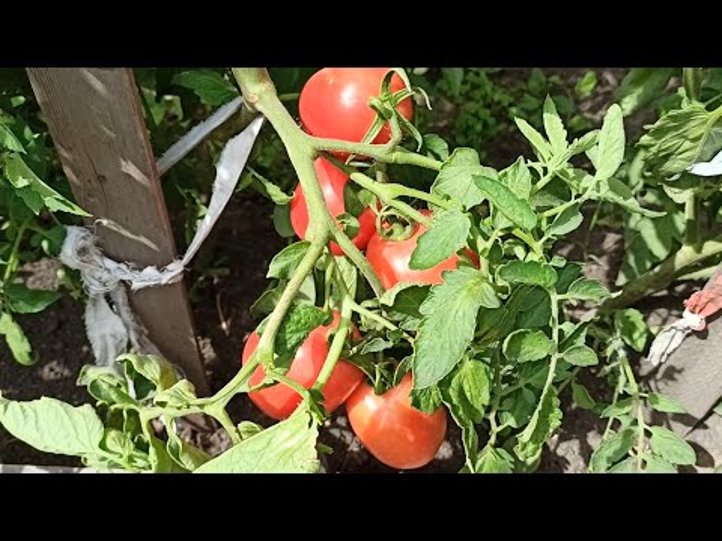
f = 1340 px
> How wide is the weathered wooden post at (121,191) from the gripper's point of view? No need to be exact. Tell me briefly.
About 6 centimeters across.
> I need the actual distance from the red ripe tomato at (304,374) to the plastic strip tied to stake at (118,275), not the on-screen one. No need to be exact. Tell me briefly.
About 21 centimeters.
> Quick check: width of the cluster of tomatoes? No need to be exact. Tell me briefly.
Best guess: 15 centimeters.
